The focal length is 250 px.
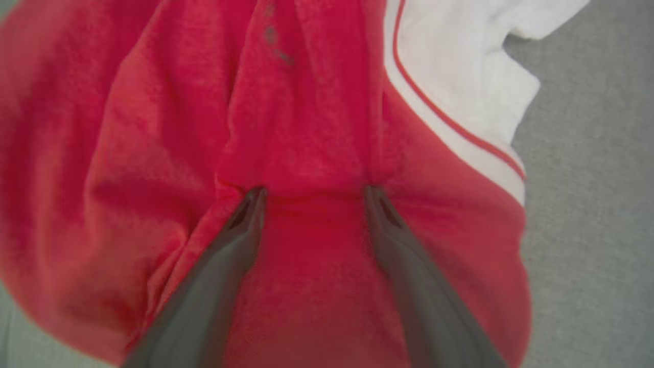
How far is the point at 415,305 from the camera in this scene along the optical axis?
0.062 meters

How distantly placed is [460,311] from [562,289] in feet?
0.346

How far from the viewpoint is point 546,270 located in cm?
11.5

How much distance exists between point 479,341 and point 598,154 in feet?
0.419

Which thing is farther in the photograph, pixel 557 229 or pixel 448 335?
pixel 557 229

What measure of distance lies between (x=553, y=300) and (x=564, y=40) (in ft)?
0.420

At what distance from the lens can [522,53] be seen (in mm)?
115

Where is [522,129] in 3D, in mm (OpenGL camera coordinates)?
(93, 21, -115)

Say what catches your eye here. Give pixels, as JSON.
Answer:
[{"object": "garment", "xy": [168, 154]}]

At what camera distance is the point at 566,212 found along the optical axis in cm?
11.5

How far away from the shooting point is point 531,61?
0.115m

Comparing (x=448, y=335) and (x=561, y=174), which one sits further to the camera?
(x=561, y=174)

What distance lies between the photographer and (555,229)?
0.378 feet

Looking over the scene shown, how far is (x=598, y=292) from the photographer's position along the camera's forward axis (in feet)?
0.380

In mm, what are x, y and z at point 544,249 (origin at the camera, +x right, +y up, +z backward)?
(105, -36, -115)

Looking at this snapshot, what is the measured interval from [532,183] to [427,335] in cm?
10.0

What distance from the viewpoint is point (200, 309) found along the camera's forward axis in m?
0.060
